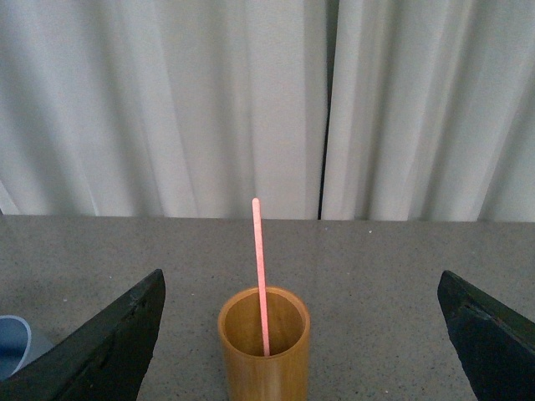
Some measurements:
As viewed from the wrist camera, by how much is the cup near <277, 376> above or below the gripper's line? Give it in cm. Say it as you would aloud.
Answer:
eighteen centimetres down
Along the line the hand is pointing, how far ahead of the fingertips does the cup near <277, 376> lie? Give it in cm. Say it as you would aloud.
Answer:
eight centimetres
